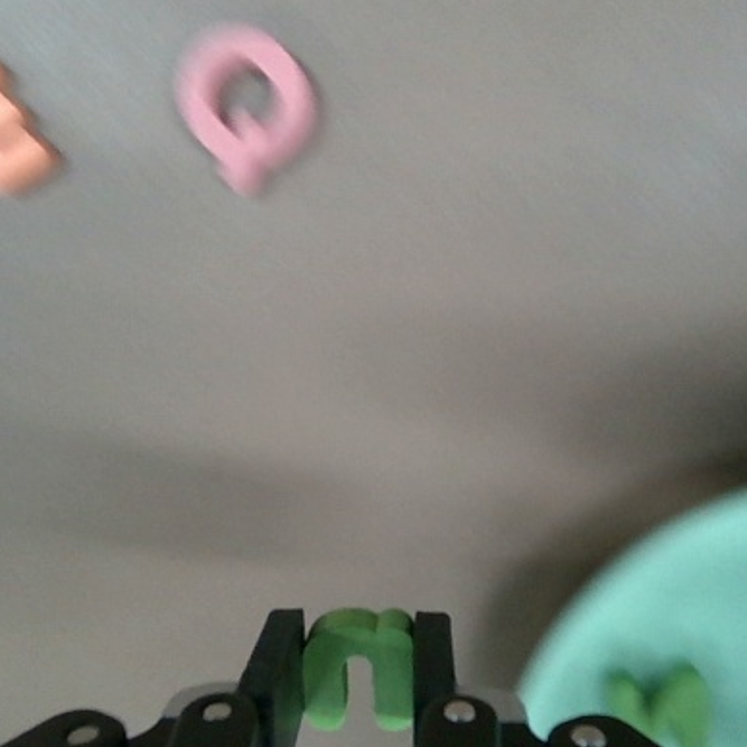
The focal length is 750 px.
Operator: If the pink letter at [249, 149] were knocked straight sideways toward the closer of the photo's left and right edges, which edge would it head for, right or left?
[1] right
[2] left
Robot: [2] left
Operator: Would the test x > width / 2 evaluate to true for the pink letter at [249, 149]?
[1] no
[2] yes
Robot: [1] no
